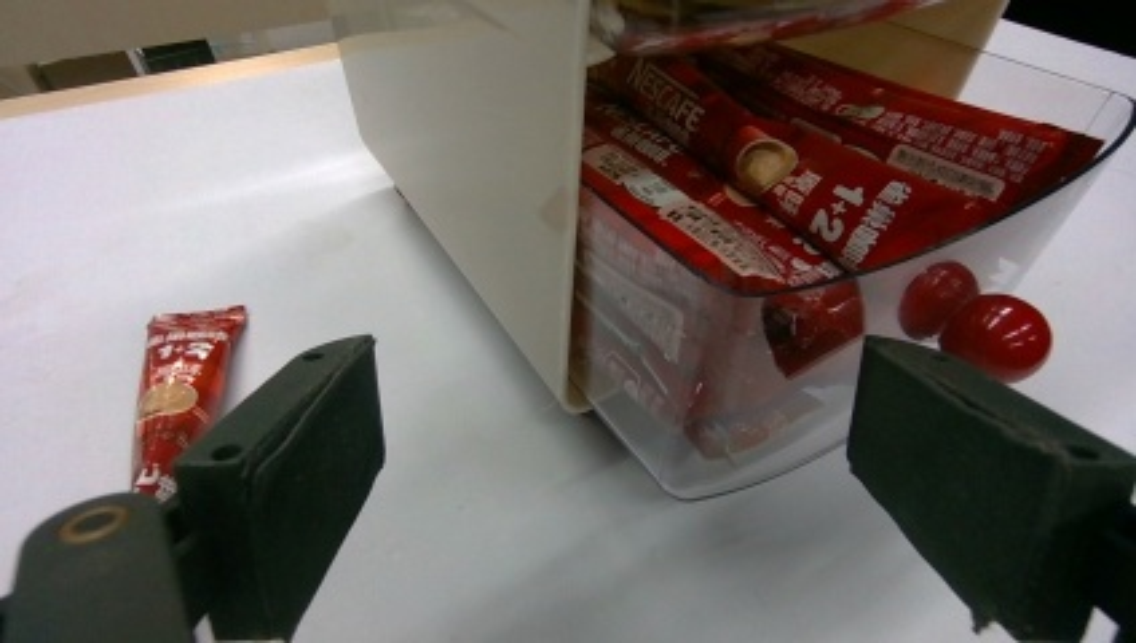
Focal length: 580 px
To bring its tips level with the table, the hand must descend 50 mm.
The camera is 136 mm above the table.
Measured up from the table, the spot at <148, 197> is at 0 mm.
